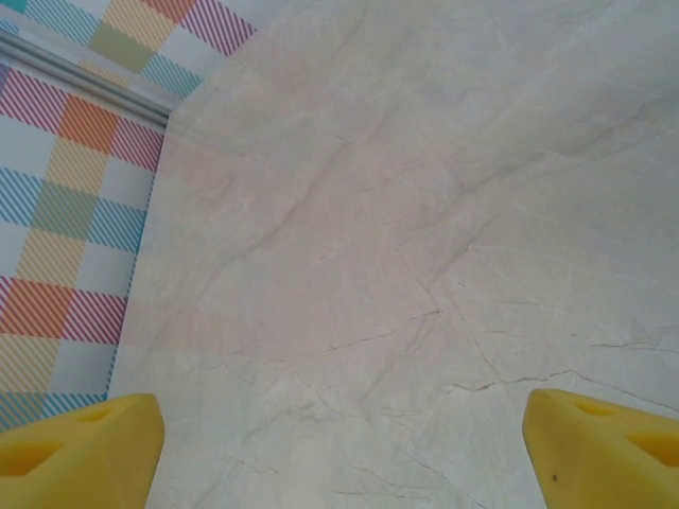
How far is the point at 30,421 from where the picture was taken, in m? 0.654m
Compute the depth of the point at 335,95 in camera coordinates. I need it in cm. 40.9cm
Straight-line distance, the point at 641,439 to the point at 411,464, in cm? 20.6cm
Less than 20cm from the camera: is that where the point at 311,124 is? no
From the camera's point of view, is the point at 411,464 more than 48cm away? no
